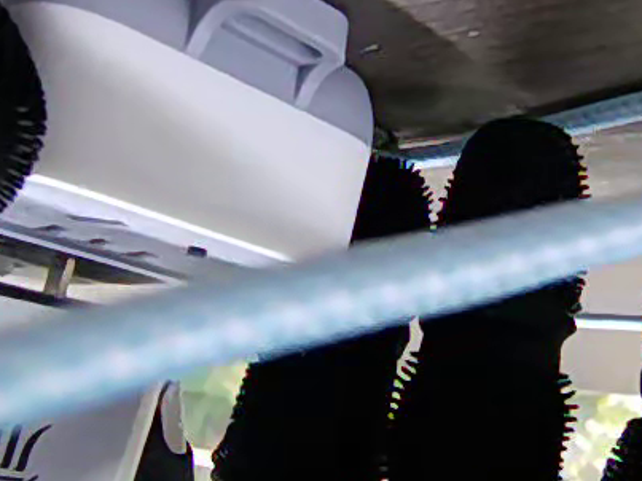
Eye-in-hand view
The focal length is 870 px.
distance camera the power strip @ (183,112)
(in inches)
3.7 in
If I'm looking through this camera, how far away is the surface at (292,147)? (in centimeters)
10.0 cm
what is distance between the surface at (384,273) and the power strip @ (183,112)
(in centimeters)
3.9 cm
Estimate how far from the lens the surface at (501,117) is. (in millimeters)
126 mm
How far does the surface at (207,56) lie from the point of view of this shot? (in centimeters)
9.6 cm
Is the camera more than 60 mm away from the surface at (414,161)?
yes
